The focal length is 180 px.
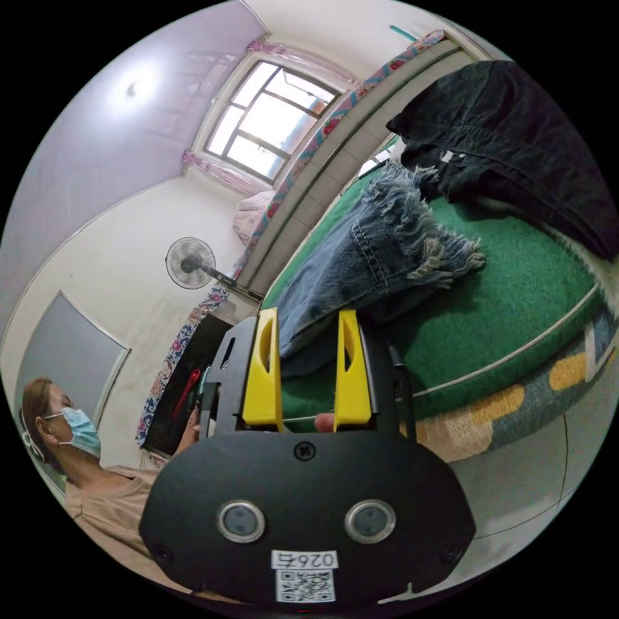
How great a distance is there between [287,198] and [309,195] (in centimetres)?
19.8

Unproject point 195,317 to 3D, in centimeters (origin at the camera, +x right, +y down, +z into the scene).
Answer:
(-125.1, 3.0, 173.7)

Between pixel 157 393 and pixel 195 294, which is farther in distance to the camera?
pixel 195 294

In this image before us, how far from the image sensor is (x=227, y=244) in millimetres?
2559

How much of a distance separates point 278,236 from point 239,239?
1.449m

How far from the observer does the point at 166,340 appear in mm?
1527

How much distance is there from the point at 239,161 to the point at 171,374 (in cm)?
377.7

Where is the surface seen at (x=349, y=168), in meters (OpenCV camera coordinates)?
(0.312, -1.157, 1.138)

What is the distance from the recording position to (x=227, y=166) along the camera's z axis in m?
2.587

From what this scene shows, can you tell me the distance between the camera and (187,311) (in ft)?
5.901

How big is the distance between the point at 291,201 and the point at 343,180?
0.481 meters

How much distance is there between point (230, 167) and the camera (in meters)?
2.599

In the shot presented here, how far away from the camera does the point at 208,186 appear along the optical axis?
2752 mm

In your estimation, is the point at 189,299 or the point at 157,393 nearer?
the point at 157,393

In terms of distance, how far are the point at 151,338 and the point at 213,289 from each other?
3.053ft

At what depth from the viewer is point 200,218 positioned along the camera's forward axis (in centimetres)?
240.6

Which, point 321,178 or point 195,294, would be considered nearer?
point 321,178

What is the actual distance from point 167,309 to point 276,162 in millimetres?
3102

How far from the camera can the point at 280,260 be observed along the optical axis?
1.856m

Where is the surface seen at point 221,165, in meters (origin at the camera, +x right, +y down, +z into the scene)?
(-1.689, -2.850, 2.501)

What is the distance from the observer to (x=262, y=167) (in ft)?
8.945
